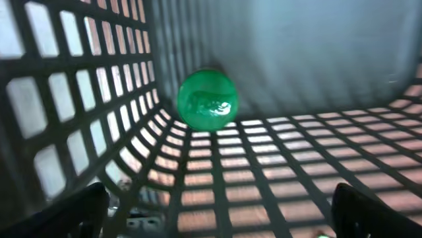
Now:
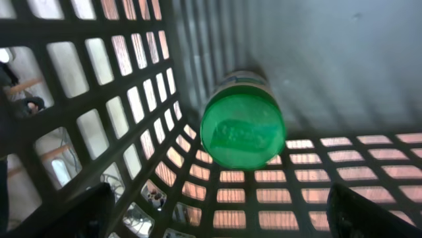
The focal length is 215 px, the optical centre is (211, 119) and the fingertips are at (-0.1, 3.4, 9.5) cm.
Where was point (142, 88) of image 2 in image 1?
[122, 70]
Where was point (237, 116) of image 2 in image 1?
[203, 89]
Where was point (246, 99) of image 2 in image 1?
[209, 76]
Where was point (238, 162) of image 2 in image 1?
[204, 124]
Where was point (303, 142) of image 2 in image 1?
[254, 121]
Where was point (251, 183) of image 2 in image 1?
[215, 145]
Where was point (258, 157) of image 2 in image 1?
[219, 120]
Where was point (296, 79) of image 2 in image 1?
[247, 74]
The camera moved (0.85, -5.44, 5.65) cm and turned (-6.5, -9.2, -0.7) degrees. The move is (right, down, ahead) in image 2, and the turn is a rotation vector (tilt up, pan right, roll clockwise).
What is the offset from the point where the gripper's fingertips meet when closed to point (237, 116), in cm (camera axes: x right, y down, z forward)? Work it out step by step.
Match in image 1: (203, 89)
Lens distortion: small
Corrected for the turn = (203, 89) rotated by (6.5, 9.2, 0.7) degrees = (238, 63)
Disparity in y = 63 - 116 = -53 px
Pixels from centre = 63 - 119 = -56 px
Depth = (focal length * move down - pixels from centre * move ahead) / disparity = (215 * (-5.44) - (-56) * 5.65) / (-53) = (-1169.6 - (-316.4)) / (-53) = -853.2 / (-53) = 16.1 cm
Right of the camera = (x - centre x) * depth / focal length = (237 - 211) * 16.1 / 215 = 1.9 cm
Down from the camera = (y - centre y) * depth / focal length = (116 - 119) * 16.1 / 215 = -0.2 cm
From the fingertips = (right, down, depth) - fingertips = (1.9, -0.2, 16.1) - (-0.1, 3.4, 9.5) = (2.0, -3.6, 6.6) cm
Would the fingertips close on that exact spot? no
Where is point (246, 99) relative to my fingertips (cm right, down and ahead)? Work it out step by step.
Match in image 1: (209, 76)
Lens distortion: small
Corrected for the turn = (209, 76) rotated by (6.5, 9.2, 0.7) degrees = (245, 49)
Disparity in y = 49 - 99 = -50 px
Pixels from centre = 49 - 119 = -70 px
Depth = (focal length * move down - pixels from centre * move ahead) / disparity = (215 * (-5.44) - (-70) * 5.65) / (-50) = (-1169.6 - (-395.5)) / (-50) = -774.1 / (-50) = 15.5 cm
Right of the camera = (x - centre x) * depth / focal length = (246 - 211) * 15.5 / 215 = 2.5 cm
Down from the camera = (y - centre y) * depth / focal length = (99 - 119) * 15.5 / 215 = -1.4 cm
From the fingertips = (right, down, depth) - fingertips = (2.5, -1.4, 15.5) - (-0.1, 3.4, 9.5) = (2.6, -4.8, 6.0) cm
Would the fingertips close on that exact spot? no
